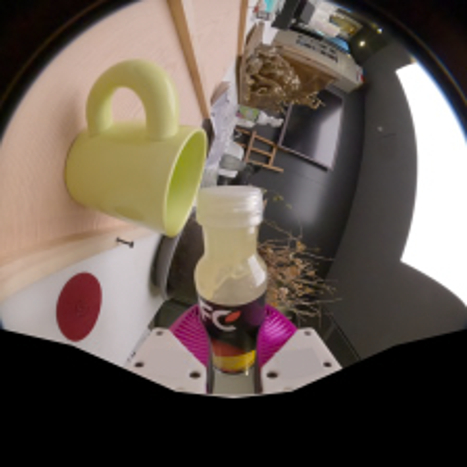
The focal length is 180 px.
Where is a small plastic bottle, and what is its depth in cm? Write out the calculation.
Pixel: (230, 278)
Edge pixels: (197, 279), (265, 279)
Span in the image = 265 - 197 = 68 px
Actual span ≈ 3.8 cm
Distance from the camera = focal length × actual span / span in the image = 180 × 3.8 / 68 = 10.1 cm
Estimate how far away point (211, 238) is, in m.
0.09
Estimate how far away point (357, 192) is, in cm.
246.3
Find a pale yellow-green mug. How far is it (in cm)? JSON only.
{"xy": [149, 174], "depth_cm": 8.2}
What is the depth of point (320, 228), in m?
2.64
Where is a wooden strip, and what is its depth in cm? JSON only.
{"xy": [86, 247], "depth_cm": 12.0}
